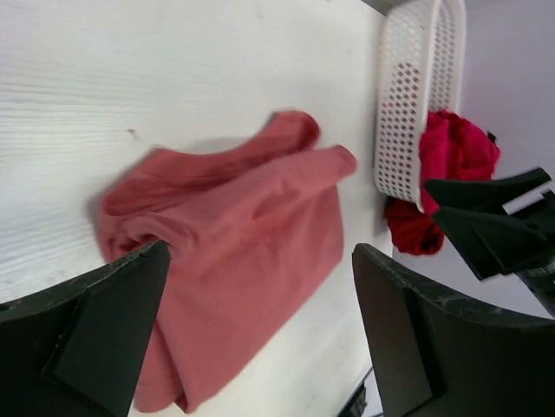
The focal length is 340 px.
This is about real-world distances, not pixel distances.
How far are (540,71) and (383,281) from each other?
27.91 inches

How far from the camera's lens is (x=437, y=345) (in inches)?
2.90

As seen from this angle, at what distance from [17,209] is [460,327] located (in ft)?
0.72

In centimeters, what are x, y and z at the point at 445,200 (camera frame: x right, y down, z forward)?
(18.9, -1.3, 36.7)

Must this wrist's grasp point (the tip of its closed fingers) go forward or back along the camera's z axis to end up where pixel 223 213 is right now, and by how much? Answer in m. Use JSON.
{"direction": "forward", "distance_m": 0.090}

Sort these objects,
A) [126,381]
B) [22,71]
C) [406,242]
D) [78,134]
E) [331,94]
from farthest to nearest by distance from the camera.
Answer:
[406,242]
[331,94]
[78,134]
[22,71]
[126,381]

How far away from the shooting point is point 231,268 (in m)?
0.30

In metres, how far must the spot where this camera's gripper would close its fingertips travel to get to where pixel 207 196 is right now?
0.11

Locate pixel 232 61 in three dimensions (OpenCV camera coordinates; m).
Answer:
(-0.034, -0.133, 0.300)

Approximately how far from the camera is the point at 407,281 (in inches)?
3.85

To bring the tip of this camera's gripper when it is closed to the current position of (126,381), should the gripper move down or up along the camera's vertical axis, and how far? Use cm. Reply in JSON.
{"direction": "down", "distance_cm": 3.9}

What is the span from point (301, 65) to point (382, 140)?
238 mm

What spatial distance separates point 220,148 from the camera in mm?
306

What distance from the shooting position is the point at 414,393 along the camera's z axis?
86 millimetres

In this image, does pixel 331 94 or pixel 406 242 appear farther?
pixel 406 242

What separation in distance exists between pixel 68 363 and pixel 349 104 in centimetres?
48.1

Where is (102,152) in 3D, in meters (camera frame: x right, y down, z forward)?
(-0.111, -0.039, 0.223)

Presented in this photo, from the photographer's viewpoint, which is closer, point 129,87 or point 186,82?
point 129,87

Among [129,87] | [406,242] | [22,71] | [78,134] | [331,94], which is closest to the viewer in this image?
[22,71]

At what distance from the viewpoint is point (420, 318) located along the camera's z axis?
0.270 feet

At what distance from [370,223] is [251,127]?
1.215 feet

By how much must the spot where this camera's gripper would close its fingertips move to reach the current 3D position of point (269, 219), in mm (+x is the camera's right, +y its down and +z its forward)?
(4, -9, 191)

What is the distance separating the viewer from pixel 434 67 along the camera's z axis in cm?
66.2

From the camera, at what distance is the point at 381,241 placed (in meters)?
0.69

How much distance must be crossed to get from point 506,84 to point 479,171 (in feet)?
0.80

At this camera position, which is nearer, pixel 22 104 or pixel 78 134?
pixel 22 104

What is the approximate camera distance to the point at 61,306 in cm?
7.9
